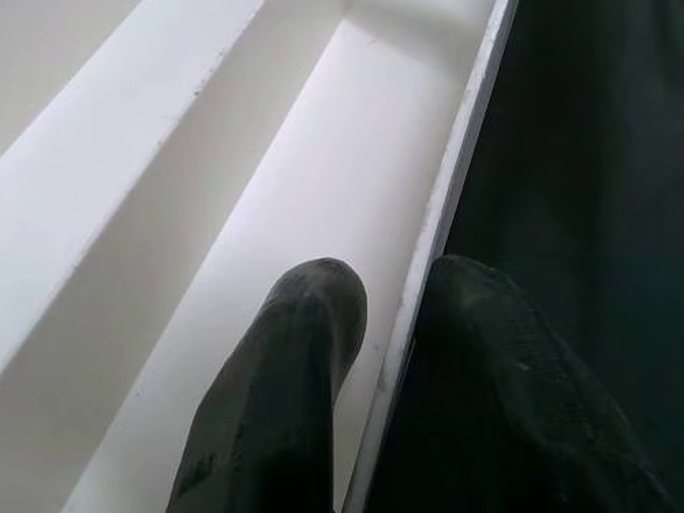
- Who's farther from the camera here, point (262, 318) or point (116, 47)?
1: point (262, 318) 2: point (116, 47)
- 2
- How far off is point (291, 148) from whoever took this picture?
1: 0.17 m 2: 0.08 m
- 1
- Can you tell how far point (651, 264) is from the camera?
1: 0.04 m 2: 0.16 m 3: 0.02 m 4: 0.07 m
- 2
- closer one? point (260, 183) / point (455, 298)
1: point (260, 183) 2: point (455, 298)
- 2
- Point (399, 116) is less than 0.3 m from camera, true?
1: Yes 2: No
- 1
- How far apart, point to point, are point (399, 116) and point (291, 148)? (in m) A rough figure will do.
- 0.04 m
